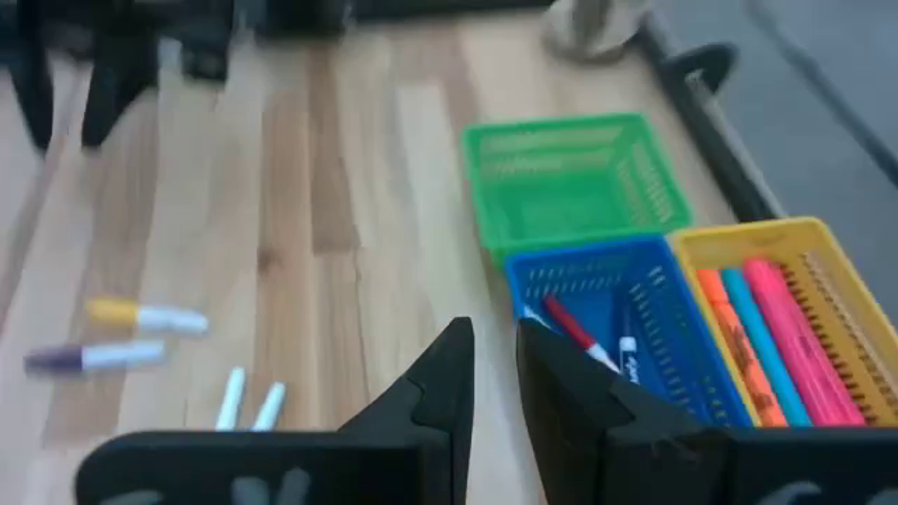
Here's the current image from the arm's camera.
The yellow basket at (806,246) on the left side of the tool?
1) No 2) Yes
1
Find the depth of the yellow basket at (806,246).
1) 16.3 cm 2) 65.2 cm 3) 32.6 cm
3
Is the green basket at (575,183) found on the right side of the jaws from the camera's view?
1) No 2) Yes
2
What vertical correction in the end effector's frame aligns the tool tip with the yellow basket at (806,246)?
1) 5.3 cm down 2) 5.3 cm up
1
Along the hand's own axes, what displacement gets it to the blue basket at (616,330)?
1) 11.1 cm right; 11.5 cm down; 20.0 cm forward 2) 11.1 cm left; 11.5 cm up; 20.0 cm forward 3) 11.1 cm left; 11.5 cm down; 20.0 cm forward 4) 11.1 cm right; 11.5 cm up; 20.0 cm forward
1
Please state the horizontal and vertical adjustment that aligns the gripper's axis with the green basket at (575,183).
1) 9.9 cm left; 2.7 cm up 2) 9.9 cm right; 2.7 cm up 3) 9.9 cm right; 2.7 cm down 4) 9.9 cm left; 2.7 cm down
3
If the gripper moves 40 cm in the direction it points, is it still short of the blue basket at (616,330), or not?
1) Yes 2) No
2
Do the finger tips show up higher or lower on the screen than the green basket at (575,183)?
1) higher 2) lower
2
